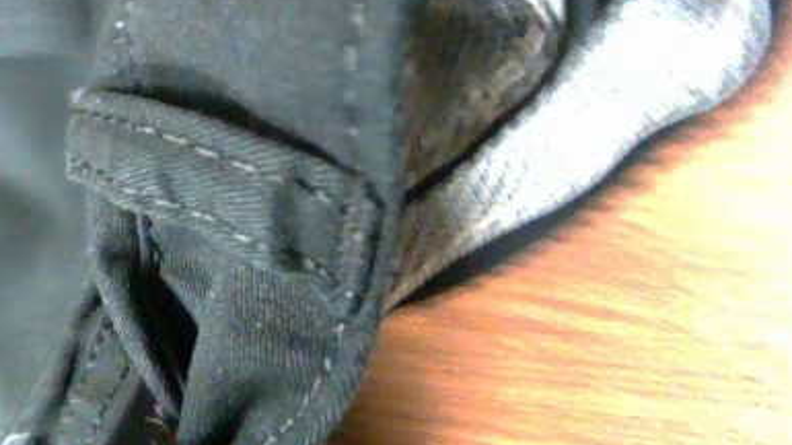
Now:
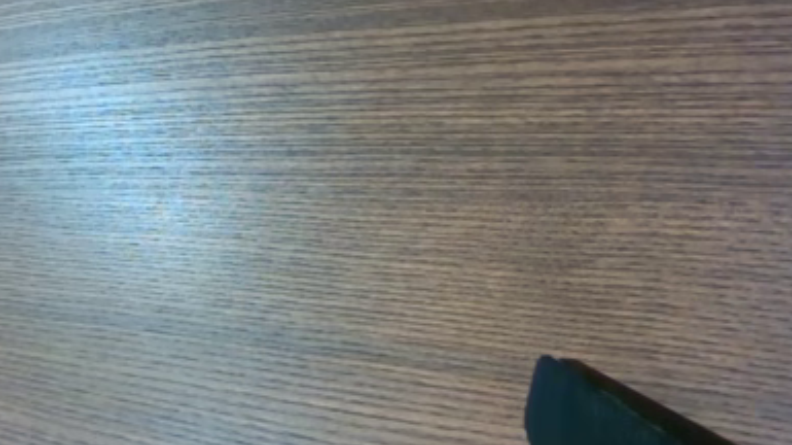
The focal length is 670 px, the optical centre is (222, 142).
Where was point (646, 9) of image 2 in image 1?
out of view
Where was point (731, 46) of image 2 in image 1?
out of view
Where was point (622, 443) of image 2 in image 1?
on the gripper
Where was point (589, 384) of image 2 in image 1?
on the gripper
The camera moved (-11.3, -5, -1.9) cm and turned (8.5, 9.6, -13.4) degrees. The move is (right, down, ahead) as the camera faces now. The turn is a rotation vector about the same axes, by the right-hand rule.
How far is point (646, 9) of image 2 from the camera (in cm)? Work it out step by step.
Same point in image 1: out of view, so can't triangulate
Depth by eye ≈ 17.0 cm
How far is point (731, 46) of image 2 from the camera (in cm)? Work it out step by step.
Same point in image 1: out of view, so can't triangulate
Depth by eye ≈ 16.2 cm
